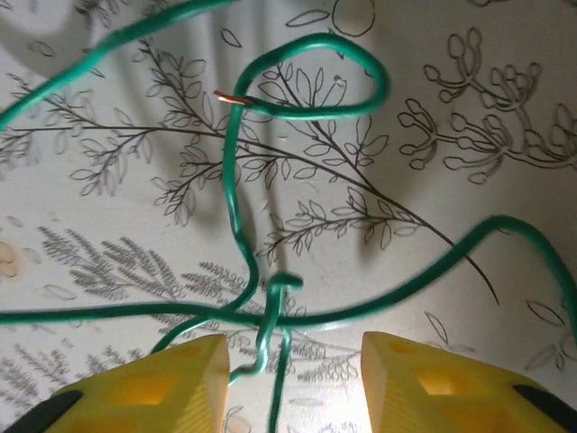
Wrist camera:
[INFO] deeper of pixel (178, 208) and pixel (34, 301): Pixel (34, 301).
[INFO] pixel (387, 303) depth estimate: 9.6 centimetres.
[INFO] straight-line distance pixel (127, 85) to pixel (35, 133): 3.4 centimetres.
